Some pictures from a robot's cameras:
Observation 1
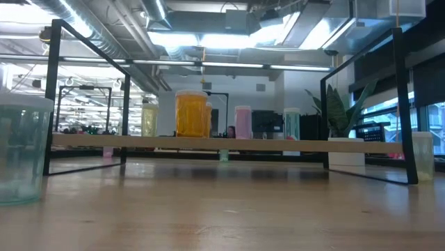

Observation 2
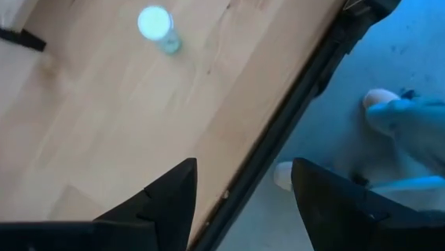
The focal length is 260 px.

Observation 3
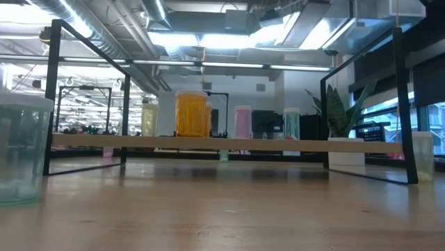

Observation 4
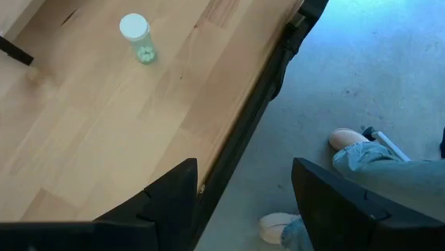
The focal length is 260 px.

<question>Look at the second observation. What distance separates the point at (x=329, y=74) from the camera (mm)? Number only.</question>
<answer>250</answer>
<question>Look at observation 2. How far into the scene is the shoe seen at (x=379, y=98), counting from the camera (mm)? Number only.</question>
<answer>999</answer>
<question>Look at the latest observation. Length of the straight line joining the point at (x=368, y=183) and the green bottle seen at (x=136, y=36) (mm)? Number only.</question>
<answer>721</answer>
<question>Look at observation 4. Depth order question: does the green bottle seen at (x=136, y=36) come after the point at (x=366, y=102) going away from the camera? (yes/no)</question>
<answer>no</answer>
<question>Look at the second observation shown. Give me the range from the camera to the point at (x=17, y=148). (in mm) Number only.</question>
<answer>265</answer>
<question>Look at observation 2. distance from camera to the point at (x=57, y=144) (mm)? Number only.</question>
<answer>265</answer>
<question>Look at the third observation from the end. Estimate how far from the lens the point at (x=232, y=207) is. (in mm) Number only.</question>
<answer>270</answer>
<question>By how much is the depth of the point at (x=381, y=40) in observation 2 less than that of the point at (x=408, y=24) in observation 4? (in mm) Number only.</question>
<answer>265</answer>
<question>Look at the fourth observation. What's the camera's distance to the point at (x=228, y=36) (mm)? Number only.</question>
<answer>319</answer>
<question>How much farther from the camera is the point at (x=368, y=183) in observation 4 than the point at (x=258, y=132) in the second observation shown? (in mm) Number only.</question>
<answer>440</answer>
